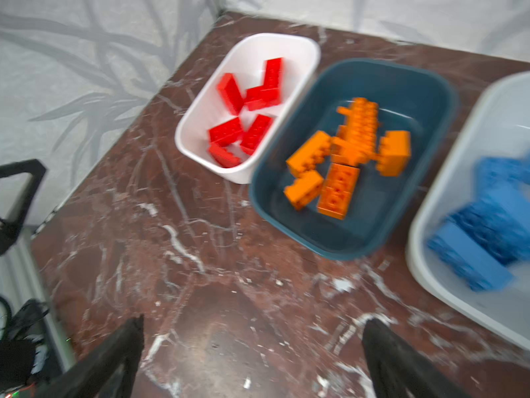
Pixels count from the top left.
If every pixel's y were replaced by height minus y, which side would the white tub at (493,131) land on, right or left?
right
Put a dot at the midpoint of the red lego at (254,134) and the orange brick at (343,174): is the orange brick at (343,174) to the dot's left or right?
right
Suppose a robot labels objects in order along a horizontal pass, and the orange brick at (343,174) gets a later label than the red lego at (254,134). Did it start at the left or right?
left
